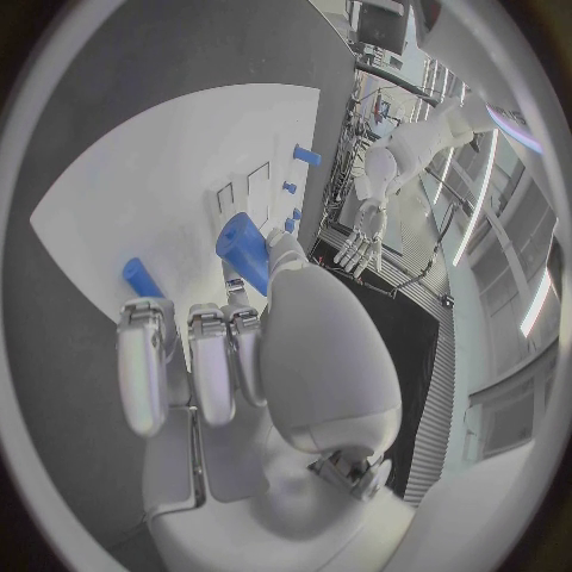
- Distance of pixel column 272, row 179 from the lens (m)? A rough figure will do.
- About 0.21 m.
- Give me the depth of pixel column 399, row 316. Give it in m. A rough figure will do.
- Looks like 1.09 m.
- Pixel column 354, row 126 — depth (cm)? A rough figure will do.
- Looks like 57 cm.
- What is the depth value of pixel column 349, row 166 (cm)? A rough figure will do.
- Looks like 69 cm.
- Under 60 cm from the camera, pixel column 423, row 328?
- No.
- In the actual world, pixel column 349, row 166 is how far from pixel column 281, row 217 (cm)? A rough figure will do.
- Straight line: 65 cm.
